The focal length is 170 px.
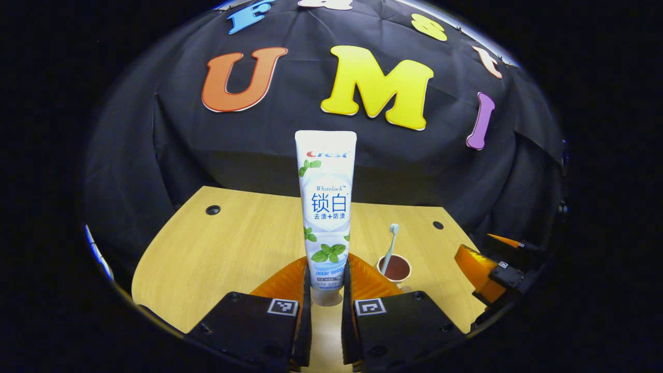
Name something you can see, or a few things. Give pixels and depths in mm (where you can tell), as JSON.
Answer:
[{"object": "wooden desktop", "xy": [233, 248], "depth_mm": 330}, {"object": "white toothpaste tube", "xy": [326, 207], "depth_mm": 98}, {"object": "pale toothbrush", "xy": [387, 259]}]

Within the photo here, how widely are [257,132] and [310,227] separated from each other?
0.483 metres

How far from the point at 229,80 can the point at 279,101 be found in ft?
0.746

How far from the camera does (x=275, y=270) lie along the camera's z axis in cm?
31.1

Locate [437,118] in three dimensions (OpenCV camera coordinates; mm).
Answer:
(374, -279, 438)

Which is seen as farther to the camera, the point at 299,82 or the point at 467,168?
the point at 467,168

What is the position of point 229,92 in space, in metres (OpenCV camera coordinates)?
(-0.338, -0.362, 0.380)

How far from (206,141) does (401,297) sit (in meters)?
0.669

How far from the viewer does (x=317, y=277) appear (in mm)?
108

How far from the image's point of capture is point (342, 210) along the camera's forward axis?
100 mm

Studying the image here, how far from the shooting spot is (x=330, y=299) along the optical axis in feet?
0.375

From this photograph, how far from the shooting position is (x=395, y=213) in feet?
1.942

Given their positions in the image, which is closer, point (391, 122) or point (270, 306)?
point (270, 306)

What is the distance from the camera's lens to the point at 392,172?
0.561 meters

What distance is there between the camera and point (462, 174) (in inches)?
22.45

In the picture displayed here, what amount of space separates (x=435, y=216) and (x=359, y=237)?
0.407m

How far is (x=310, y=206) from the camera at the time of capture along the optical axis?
0.319 feet

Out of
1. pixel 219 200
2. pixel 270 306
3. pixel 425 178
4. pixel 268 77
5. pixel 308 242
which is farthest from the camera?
pixel 425 178
